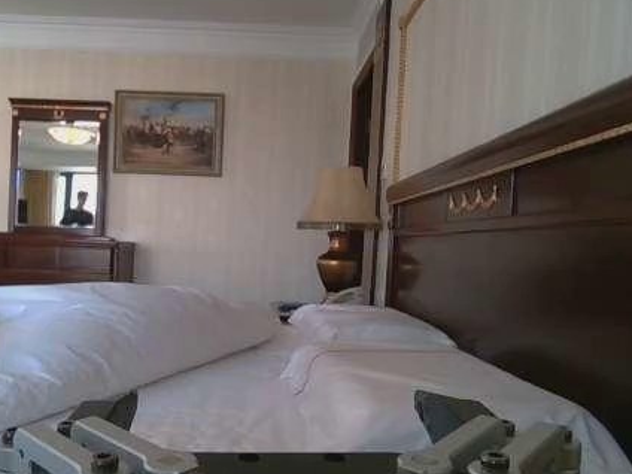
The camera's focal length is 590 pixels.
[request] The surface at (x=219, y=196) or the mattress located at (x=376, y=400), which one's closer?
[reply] The mattress located at (x=376, y=400) is in front.
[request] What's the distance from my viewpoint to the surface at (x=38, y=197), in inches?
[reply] About 157.9in.
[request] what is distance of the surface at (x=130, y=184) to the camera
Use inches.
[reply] 161.6in.
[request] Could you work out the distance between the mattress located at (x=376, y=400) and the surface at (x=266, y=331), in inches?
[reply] It's about 39.2in.
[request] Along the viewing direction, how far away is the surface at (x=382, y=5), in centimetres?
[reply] Looks like 321.7cm.
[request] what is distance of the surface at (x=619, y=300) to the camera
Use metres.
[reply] About 0.967m from the camera.
